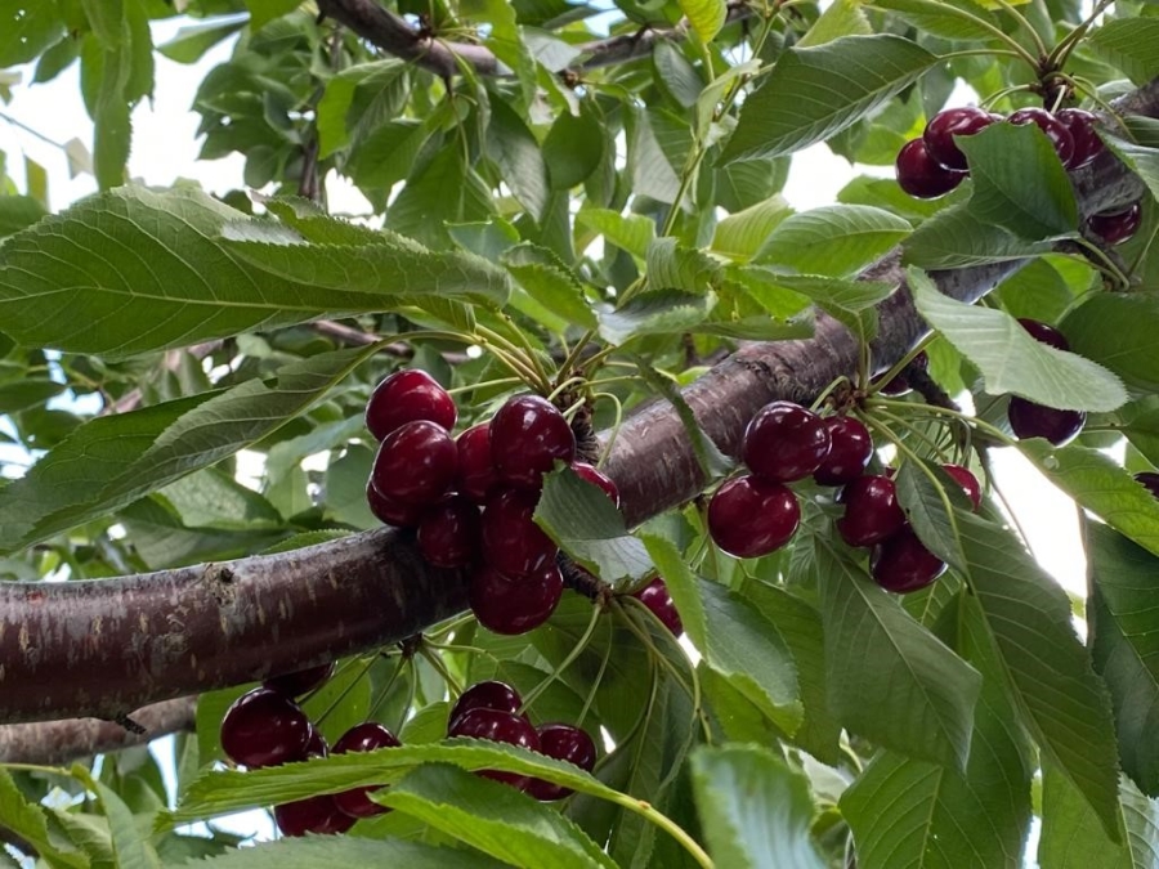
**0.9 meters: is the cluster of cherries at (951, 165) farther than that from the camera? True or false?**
False

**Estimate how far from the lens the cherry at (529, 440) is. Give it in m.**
0.453

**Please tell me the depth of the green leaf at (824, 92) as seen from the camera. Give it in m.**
0.575

